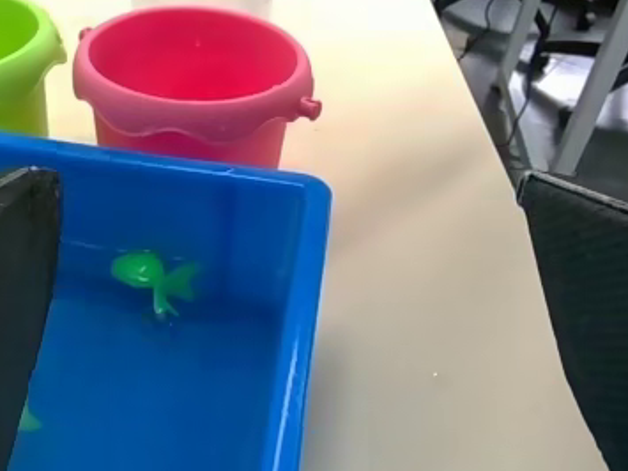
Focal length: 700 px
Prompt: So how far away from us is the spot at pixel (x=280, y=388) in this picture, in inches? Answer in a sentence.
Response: In camera coordinates, the spot at pixel (x=280, y=388) has a depth of 7 in.

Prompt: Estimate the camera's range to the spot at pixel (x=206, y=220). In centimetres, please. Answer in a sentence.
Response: From the lens, the spot at pixel (x=206, y=220) is about 27 cm away.

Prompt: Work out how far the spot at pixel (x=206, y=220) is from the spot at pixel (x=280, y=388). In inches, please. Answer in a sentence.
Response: The estimated distance from the spot at pixel (x=280, y=388) to the spot at pixel (x=206, y=220) is 4 in.

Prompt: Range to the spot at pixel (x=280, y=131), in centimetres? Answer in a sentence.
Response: Measured from the camera, the spot at pixel (x=280, y=131) is 31 cm away.

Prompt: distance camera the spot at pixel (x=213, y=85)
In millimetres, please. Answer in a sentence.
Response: The spot at pixel (x=213, y=85) appears at a camera distance of 359 mm.

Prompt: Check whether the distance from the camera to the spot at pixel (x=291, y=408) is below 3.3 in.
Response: No

